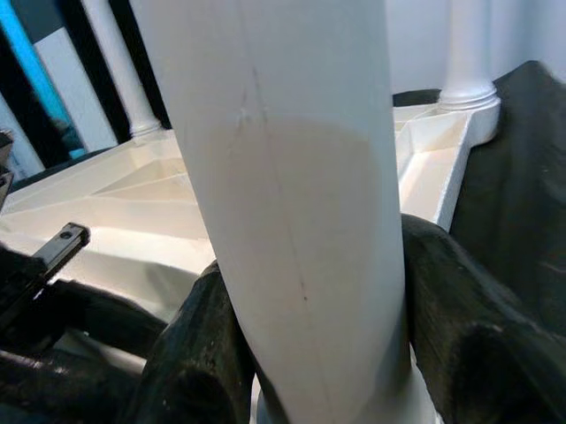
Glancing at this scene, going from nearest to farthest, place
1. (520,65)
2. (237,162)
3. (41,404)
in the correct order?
(237,162) < (41,404) < (520,65)

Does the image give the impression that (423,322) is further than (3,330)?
No

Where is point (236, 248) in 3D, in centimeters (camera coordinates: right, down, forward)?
(-0.8, 0.7, 5.9)

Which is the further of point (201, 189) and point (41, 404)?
point (41, 404)

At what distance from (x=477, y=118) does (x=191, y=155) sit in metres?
0.40

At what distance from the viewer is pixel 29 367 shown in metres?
0.12

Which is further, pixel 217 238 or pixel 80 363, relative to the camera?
pixel 80 363

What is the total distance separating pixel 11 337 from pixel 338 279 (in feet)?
0.45

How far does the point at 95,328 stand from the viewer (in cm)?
16.3

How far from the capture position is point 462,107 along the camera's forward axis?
37.8cm

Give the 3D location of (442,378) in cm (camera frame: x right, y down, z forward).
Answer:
(2.7, 2.9, 6.0)

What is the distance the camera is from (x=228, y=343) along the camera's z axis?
0.203 feet

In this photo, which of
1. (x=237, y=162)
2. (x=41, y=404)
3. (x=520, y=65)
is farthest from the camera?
(x=520, y=65)

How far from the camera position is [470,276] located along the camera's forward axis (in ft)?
0.20

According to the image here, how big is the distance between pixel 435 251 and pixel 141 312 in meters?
0.15

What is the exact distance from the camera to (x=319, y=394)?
6.5cm

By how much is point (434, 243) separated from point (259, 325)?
0.120 feet

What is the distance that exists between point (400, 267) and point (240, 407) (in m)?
0.04

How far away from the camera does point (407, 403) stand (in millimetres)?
73

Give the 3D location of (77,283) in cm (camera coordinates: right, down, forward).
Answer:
(-9.7, 3.5, 16.7)

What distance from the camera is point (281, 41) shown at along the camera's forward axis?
1.99 inches

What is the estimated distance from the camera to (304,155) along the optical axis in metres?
0.05
